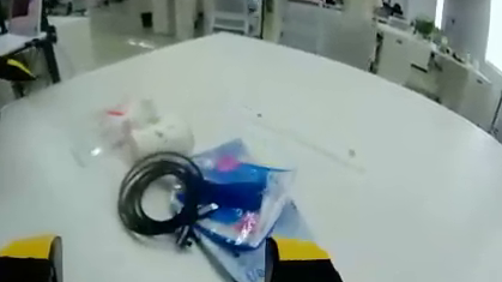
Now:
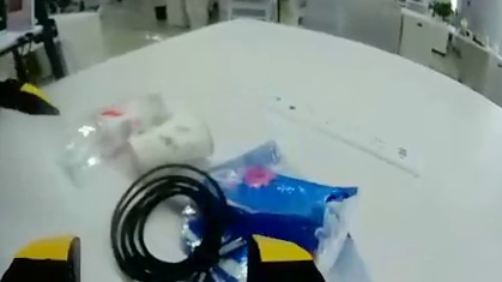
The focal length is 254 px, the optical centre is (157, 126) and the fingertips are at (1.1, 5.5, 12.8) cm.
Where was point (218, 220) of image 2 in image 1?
[197, 191]
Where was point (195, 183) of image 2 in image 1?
[181, 166]
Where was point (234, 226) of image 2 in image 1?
[207, 194]
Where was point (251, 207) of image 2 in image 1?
[219, 180]
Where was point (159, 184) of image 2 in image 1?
[154, 167]
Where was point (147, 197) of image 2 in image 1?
[145, 176]
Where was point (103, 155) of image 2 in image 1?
[107, 146]
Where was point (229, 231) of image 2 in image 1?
[204, 197]
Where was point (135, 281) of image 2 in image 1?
[135, 235]
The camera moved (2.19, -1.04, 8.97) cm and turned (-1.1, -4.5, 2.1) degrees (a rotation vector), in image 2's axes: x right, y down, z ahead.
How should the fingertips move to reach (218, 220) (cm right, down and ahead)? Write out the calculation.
Same point in image 1: (197, 191)
Lens distortion: too large to triangulate
Estimated depth ≈ 19.3 cm
Right of the camera ≈ 5.0 cm
Down from the camera ≈ 7.7 cm
Offset = (right, down, depth) - fingertips = (5.0, 7.7, 19.3) - (1.1, 5.5, 12.8) = (3.9, 2.2, 6.5) cm
If I closed now, would that point be between the fingertips? no
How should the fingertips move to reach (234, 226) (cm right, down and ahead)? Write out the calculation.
Same point in image 1: (207, 194)
Lens distortion: too large to triangulate
Estimated depth ≈ 18.6 cm
Right of the camera ≈ 6.2 cm
Down from the camera ≈ 8.0 cm
Offset = (right, down, depth) - fingertips = (6.2, 8.0, 18.6) - (1.1, 5.5, 12.8) = (5.1, 2.5, 5.8) cm
If I closed now, would that point be between the fingertips? no
